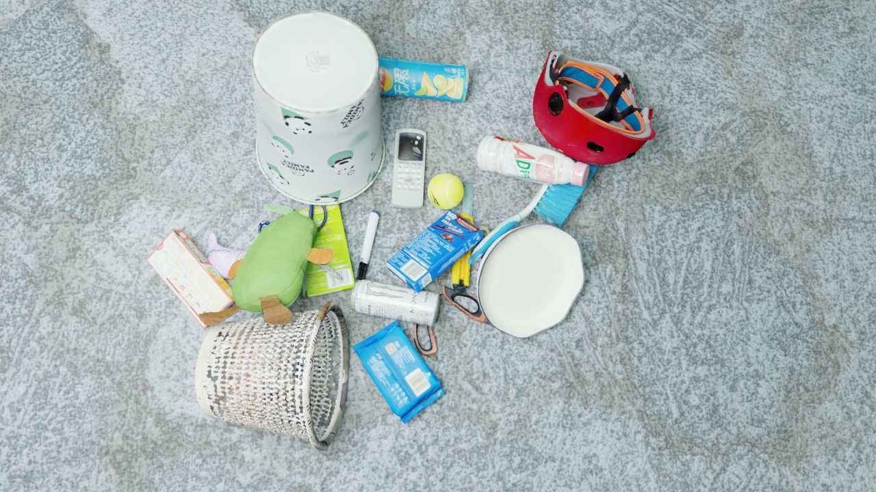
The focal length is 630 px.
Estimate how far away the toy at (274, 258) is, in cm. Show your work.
Opposite edges: (286, 206), (212, 326)
True size across the view ≈ 22.1 cm
Apparent size = sqrt((286 - 212)^2 + (326 - 206)^2) = 141 px
Distance = focal length * true size / apparent size = 630 * 22.1 / 141 = 98.7 cm
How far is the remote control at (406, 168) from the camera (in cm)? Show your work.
Opposite edges: (411, 128), (407, 208)
True size across the view ≈ 14.7 cm
Apparent size = sqrt((411 - 407)^2 + (208 - 128)^2) = 80 px
Distance = focal length * true size / apparent size = 630 * 14.7 / 80 = 115.8 cm
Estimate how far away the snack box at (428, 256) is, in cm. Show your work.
Opposite edges: (401, 280), (471, 222)
True size across the view ≈ 15.8 cm
Apparent size = sqrt((471 - 401)^2 + (280 - 222)^2) = 91 px
Distance = focal length * true size / apparent size = 630 * 15.8 / 91 = 109.4 cm
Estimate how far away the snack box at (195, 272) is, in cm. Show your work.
Opposite edges: (163, 240), (221, 311)
True size across the view ≈ 15.4 cm
Apparent size = sqrt((221 - 163)^2 + (311 - 240)^2) = 92 px
Distance = focal length * true size / apparent size = 630 * 15.4 / 92 = 105.5 cm
